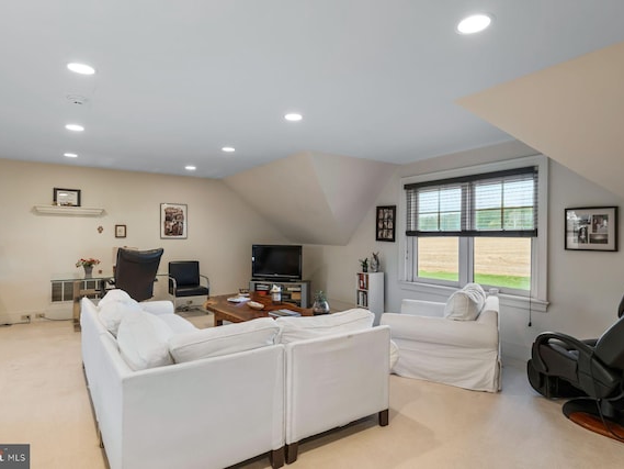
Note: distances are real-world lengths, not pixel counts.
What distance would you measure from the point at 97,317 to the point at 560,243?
4286 millimetres

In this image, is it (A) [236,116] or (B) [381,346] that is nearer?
(B) [381,346]

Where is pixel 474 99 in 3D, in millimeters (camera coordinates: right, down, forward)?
(1235, -1027, 2874)

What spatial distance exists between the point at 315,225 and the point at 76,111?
3967 mm

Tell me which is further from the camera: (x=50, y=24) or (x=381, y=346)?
(x=381, y=346)

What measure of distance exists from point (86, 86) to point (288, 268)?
15.0 feet

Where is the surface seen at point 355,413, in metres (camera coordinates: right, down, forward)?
(0.29, 1.19, 2.50)

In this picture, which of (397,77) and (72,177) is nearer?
(397,77)

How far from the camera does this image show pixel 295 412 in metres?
2.22

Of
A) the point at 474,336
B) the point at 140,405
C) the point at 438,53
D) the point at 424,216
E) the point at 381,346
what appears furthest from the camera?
the point at 424,216

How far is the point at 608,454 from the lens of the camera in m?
2.37

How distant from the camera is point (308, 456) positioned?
89.5 inches

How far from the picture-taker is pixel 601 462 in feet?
7.48

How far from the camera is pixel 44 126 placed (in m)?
3.69

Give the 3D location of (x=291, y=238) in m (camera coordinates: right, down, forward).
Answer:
(-0.43, 0.09, 7.72)

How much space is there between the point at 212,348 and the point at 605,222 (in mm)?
3629

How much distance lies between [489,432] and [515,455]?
0.91ft

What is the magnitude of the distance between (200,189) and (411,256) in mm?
3952

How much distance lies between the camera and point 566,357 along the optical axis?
9.43ft

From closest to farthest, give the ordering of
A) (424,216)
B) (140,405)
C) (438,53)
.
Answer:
(140,405) < (438,53) < (424,216)

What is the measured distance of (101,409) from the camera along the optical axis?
221 cm

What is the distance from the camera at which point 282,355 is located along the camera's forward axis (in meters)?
2.18

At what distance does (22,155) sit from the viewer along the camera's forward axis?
16.4ft
